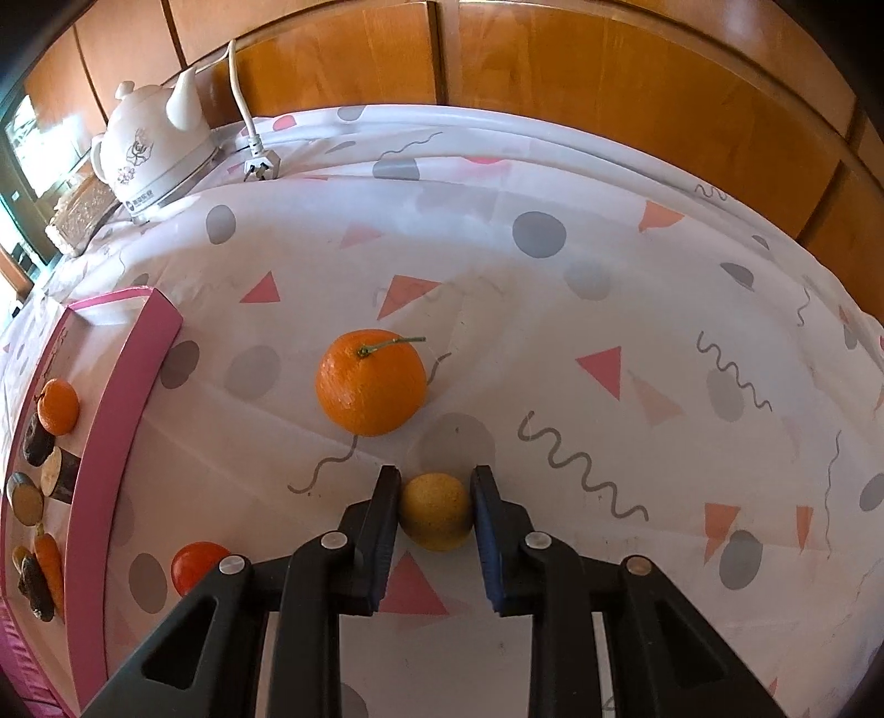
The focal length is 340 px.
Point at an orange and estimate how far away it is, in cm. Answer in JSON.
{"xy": [369, 377], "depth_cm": 11.4}
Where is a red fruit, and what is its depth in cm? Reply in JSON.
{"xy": [200, 557], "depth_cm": 9.2}
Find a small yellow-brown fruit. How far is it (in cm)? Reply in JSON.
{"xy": [434, 502], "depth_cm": 10.4}
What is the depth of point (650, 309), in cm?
15.9
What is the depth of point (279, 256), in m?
0.188
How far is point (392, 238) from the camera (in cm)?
18.8
